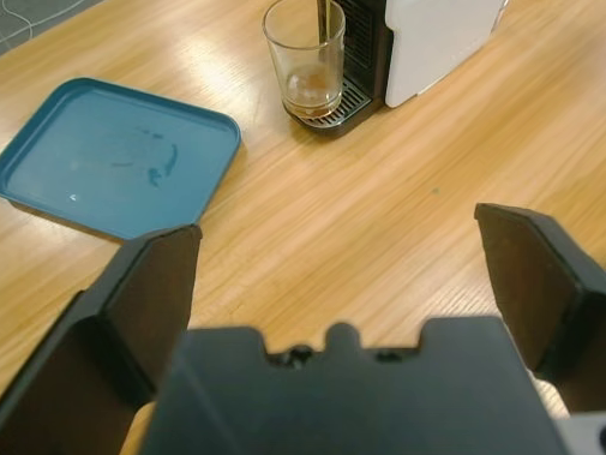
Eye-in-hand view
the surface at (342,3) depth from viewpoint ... 13.1 in.
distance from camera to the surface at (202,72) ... 18.2 in.
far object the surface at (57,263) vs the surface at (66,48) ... The surface at (66,48).
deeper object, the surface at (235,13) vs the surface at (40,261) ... The surface at (235,13).
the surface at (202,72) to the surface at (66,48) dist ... 7.5 in.
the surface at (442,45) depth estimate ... 15.0 in.
